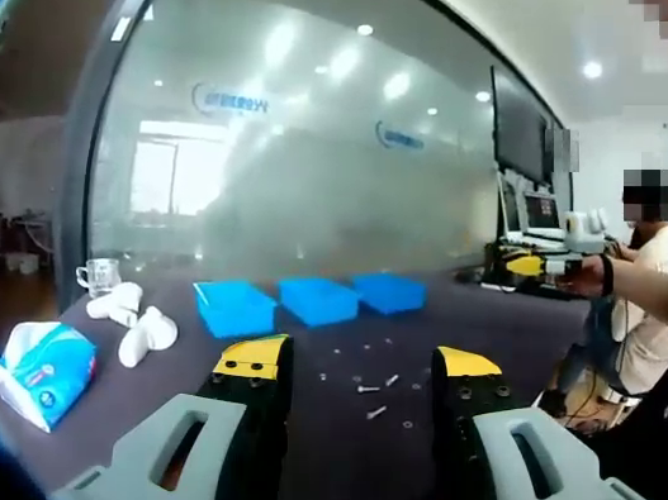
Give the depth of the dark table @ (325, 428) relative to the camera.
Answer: roughly 21.9 centimetres
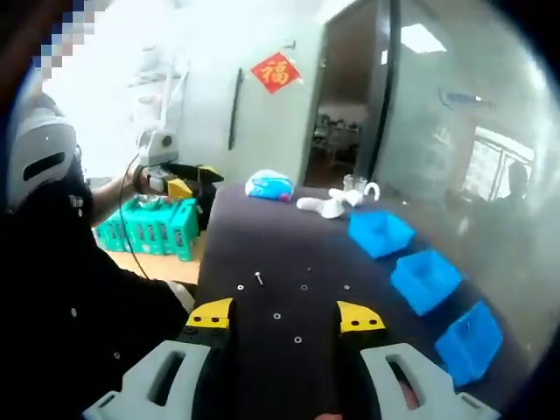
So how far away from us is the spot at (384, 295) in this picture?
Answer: roughly 28.7 centimetres
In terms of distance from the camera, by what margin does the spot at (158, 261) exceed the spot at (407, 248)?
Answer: roughly 67.3 centimetres
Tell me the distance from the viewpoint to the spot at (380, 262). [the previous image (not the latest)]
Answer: roughly 98.4 centimetres
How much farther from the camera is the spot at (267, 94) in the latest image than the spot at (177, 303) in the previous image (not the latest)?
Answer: 85.3 centimetres
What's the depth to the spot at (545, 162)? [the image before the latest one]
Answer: roughly 95.3 centimetres
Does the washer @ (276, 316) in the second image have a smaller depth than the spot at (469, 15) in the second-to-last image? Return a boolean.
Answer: true
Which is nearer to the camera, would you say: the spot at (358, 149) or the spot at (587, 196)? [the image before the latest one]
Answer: the spot at (358, 149)
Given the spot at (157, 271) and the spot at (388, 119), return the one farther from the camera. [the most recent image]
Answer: the spot at (157, 271)
